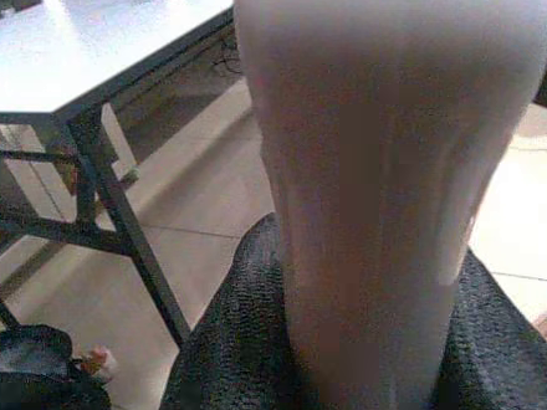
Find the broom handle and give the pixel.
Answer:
[392, 128]

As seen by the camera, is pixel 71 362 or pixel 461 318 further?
pixel 71 362

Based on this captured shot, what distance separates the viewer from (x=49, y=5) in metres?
1.122

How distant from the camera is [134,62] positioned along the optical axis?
58.1cm

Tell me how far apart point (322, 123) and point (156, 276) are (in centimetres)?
69.5

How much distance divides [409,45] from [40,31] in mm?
972

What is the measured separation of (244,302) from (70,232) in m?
0.759

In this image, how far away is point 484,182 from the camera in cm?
6.3

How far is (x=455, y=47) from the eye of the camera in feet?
0.179

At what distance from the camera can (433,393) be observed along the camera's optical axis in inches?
2.38

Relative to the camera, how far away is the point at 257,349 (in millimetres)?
61

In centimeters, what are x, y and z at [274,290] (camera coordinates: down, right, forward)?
(1.1, 0.0, 6.7)

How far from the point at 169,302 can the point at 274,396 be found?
2.375ft

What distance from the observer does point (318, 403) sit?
0.202 feet

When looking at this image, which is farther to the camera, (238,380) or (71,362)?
(71,362)

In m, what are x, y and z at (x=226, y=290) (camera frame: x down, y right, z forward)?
(0.012, -0.006, 0.070)

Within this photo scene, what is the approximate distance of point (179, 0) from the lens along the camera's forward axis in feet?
2.719
